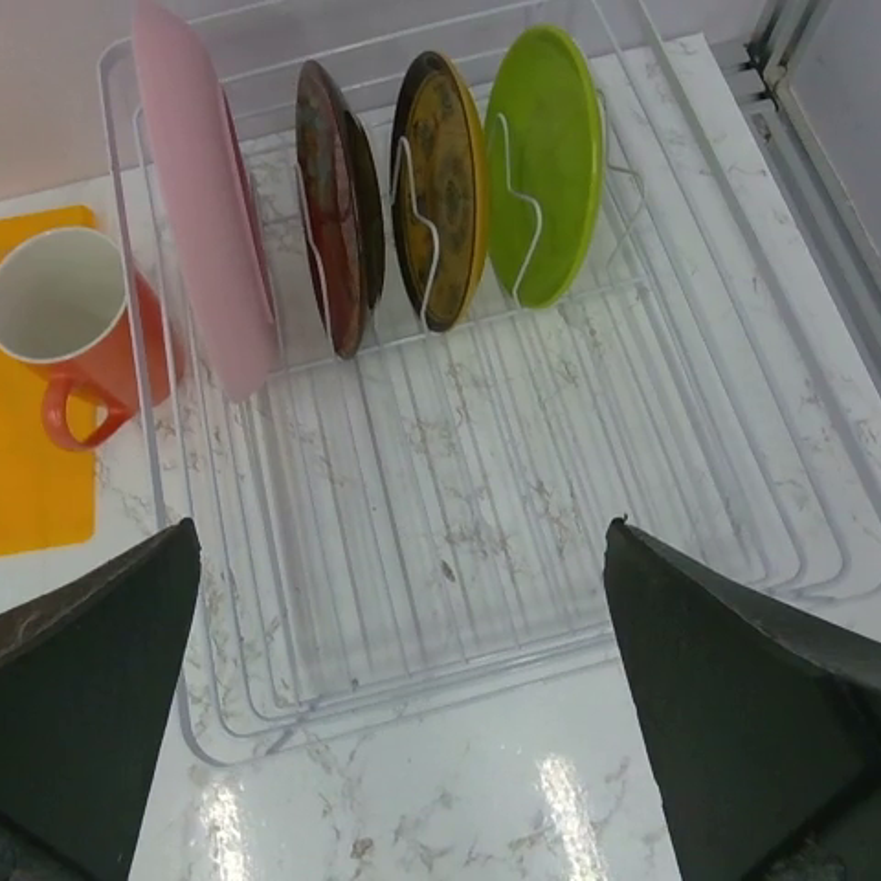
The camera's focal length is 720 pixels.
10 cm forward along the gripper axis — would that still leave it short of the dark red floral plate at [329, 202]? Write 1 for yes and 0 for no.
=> 1
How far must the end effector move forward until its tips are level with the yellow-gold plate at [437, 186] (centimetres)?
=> 27.9 cm
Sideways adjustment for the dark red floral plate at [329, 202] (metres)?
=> left by 0.035 m
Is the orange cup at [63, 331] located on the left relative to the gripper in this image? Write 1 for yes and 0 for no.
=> 1
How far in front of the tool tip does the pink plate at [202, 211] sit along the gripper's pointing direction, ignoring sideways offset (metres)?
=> 0.187 m
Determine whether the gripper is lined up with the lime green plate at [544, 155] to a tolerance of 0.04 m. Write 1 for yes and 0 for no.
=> 0
